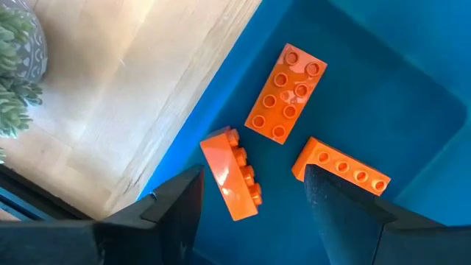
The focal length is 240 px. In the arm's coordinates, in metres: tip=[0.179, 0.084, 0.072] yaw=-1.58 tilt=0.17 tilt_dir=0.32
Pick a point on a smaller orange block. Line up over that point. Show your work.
Smaller orange block: at (226, 155)
Where the gripper would land: (255, 138)
Gap right in the picture ~ -0.021 m
Gap up in the picture ~ -0.006 m
Picture right, in the arm's axes = (cos(yaw), sin(yaw)) = (cos(-1.58), sin(-1.58)) = (-0.009, -1.000)
Picture up, in the arm's axes = (-sin(yaw), cos(yaw)) = (1.000, -0.009)
Move = gap right * picture right + gap up * picture up = -0.021 * (-0.009, -1.000) + (-0.006) * (1.000, -0.009) = (-0.006, 0.021) m
New position = tip + move = (0.179, 0.084) + (-0.006, 0.021) = (0.173, 0.105) m
Distance to move = sqrt((-0.006)**2 + 0.021**2) = 0.022 m
Lined up before the move (within 0.02 m)? 0.022 >= 0.02, so no
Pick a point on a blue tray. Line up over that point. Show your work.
Blue tray: at (385, 111)
Where the gripper would land: (255, 138)
Gap right in the picture ~ 0.102 m
Gap up in the picture ~ 0.022 m
Picture right, in the arm's axes = (cos(yaw), sin(yaw)) = (cos(-1.58), sin(-1.58)) = (-0.009, -1.000)
Picture up, in the arm's axes = (-sin(yaw), cos(yaw)) = (1.000, -0.009)
Move = gap right * picture right + gap up * picture up = 0.102 * (-0.009, -1.000) + 0.022 * (1.000, -0.009) = (0.021, -0.102) m
New position = tip + move = (0.179, 0.084) + (0.021, -0.102) = (0.200, -0.018) m
Distance to move = sqrt(0.021**2 + (-0.102)**2) = 0.104 m
Lined up before the move (within 0.02 m)? 0.104 >= 0.02, so no
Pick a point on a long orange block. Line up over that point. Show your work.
Long orange block: at (298, 70)
Where the gripper would land: (255, 138)
Gap right in the picture ~ 0.029 m
Gap up in the picture ~ 0.051 m
Picture right, in the arm's axes = (cos(yaw), sin(yaw)) = (cos(-1.58), sin(-1.58)) = (-0.009, -1.000)
Picture up, in the arm's axes = (-sin(yaw), cos(yaw)) = (1.000, -0.009)
Move = gap right * picture right + gap up * picture up = 0.029 * (-0.009, -1.000) + 0.051 * (1.000, -0.009) = (0.051, -0.029) m
New position = tip + move = (0.179, 0.084) + (0.051, -0.029) = (0.230, 0.055) m
Distance to move = sqrt(0.051**2 + (-0.029)**2) = 0.059 m
Lined up before the move (within 0.02 m)? 0.059 >= 0.02, so no
